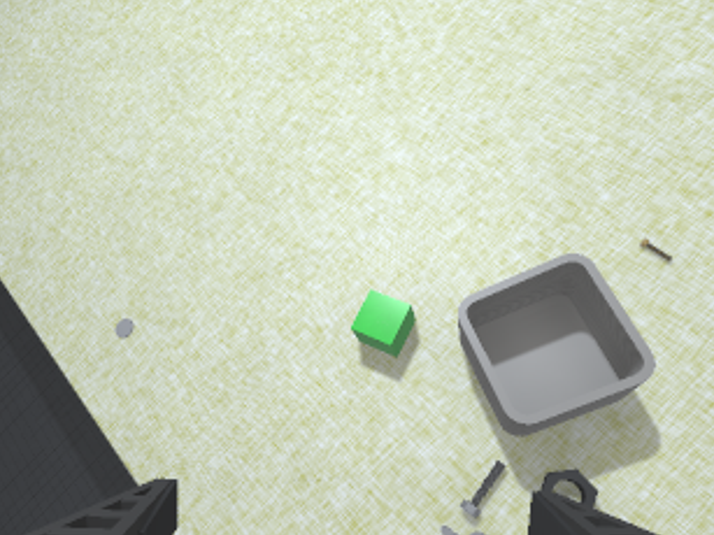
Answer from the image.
Query: Between the nut at (575, 480) and the bolt at (482, 489), what's the distance? Measure in cm.
Result: About 6.2 centimeters.
Query: Between the bin at (552, 345) and the block at (384, 324), what's the distance? Measure in cm.
Result: About 13.0 centimeters.
Query: Between the spot at (317, 364) and the spot at (517, 152), what's the distance? Measure in cm.
Result: About 26.1 centimeters.
